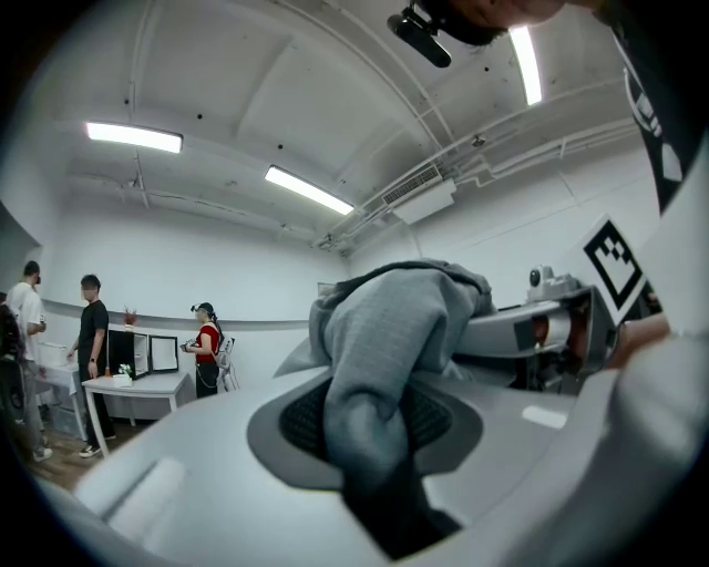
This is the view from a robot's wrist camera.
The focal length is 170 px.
<question>Give the depth of the point at column 450, row 173 relative to the camera.
[A] 20.3 ft [B] 11.2 ft [C] 3.4 ft [D] 6.2 ft</question>
<answer>D</answer>
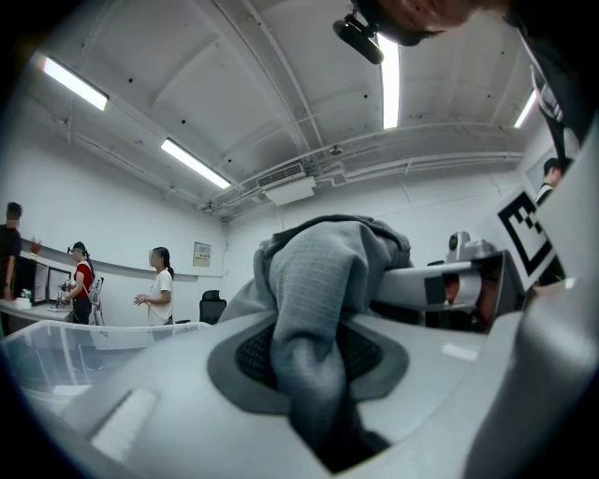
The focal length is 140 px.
<question>Give the depth of the point at column 230, row 118 relative to the camera.
[A] 22.0 ft [B] 10.6 ft [C] 5.1 ft [D] 2.5 ft</question>
<answer>C</answer>
